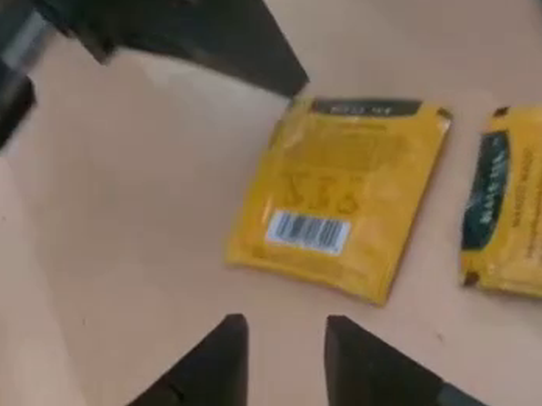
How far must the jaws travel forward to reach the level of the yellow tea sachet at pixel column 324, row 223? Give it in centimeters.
About 7.5 cm.
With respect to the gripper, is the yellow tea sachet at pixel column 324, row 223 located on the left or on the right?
My answer: right.
